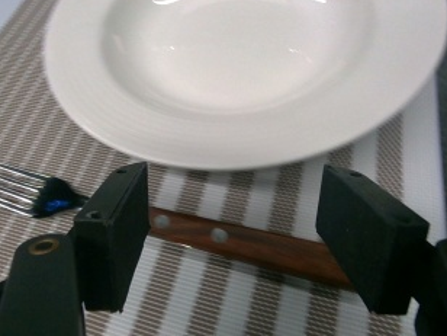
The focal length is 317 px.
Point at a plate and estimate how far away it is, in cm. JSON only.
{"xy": [244, 67], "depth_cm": 18.7}
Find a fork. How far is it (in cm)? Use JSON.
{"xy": [244, 241], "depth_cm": 13.5}
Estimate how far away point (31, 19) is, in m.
0.248
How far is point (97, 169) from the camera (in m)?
0.174
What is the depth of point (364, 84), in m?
0.143
